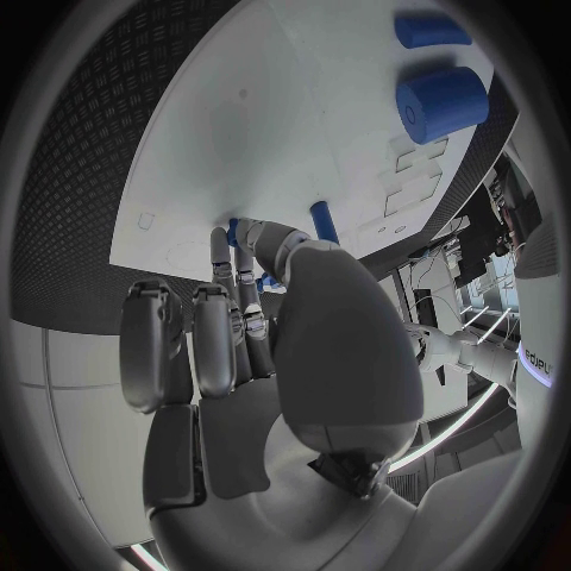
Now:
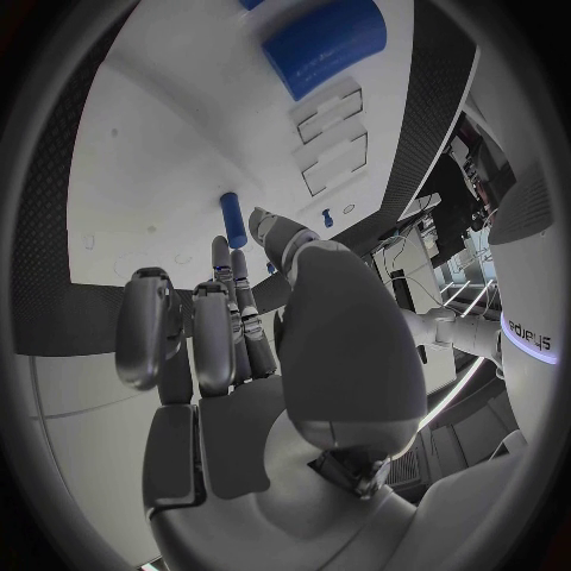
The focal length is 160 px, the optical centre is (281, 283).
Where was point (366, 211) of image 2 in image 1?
[411, 231]
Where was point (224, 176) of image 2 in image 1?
[320, 183]
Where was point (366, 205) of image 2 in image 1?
[414, 227]
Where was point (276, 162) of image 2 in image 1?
[365, 181]
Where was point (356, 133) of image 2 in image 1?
[434, 172]
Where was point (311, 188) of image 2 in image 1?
[386, 210]
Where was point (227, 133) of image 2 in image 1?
[341, 145]
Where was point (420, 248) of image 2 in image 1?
[445, 268]
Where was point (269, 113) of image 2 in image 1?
[378, 138]
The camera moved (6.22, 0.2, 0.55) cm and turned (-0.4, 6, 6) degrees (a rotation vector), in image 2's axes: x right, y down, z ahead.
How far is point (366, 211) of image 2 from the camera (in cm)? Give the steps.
Same point in image 1: (411, 231)
Lens distortion: too large to triangulate
Depth by eye ≈ 28.8 cm
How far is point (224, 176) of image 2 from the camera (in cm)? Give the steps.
Same point in image 1: (320, 183)
Lens distortion: too large to triangulate
Depth by eye ≈ 12.1 cm
